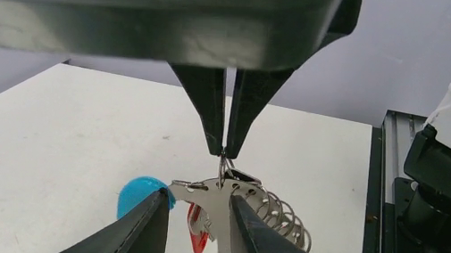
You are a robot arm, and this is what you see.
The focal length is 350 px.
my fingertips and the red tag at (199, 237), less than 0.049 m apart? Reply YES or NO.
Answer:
NO
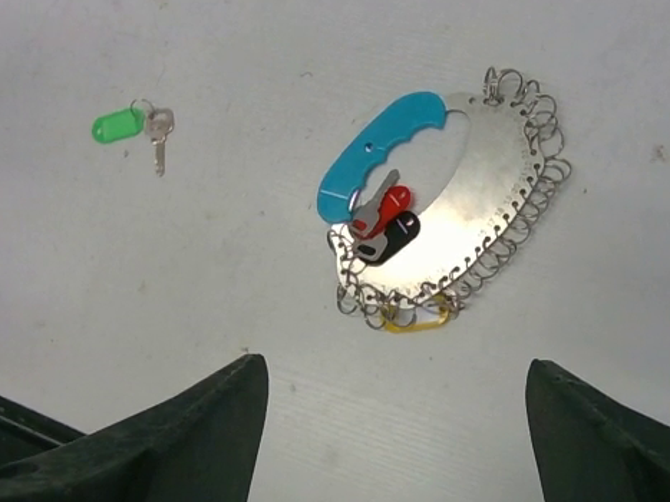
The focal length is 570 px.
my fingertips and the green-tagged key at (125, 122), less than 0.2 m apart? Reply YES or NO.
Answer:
NO
